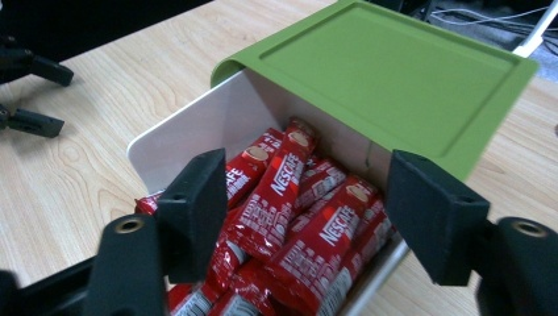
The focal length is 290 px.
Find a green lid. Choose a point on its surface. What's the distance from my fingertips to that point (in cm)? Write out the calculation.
Where the fingertips would meet: at (300, 179), depth ≈ 11.2 cm
Green lid: at (421, 87), depth ≈ 15.7 cm
Ahead = object depth - fingertip depth = 15.7 - 11.2 = 4.5 cm
Right of the fingertips ≈ 7.0 cm
Down from the fingertips ≈ -4.8 cm
Straight-line distance = sqrt(ahead^2 + right^2 + down^2) = sqrt(4.5^2 + 7.0^2 + (-4.8)^2) = 9.6 cm
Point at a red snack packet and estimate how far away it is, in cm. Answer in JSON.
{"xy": [257, 231], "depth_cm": 12.5}
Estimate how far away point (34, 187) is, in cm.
26.9
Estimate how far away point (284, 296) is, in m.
0.110
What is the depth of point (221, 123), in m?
0.192
